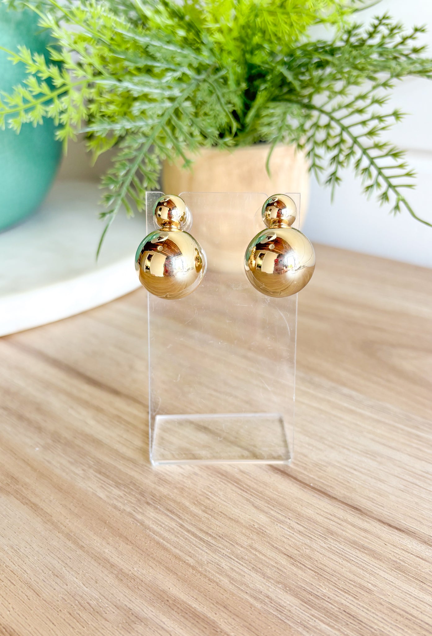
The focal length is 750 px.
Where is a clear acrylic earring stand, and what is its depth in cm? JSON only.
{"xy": [222, 348], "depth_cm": 25.8}
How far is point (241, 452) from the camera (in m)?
0.244
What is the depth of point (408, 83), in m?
0.380
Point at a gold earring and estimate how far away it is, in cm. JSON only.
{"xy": [171, 252], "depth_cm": 21.6}
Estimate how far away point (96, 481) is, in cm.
23.0
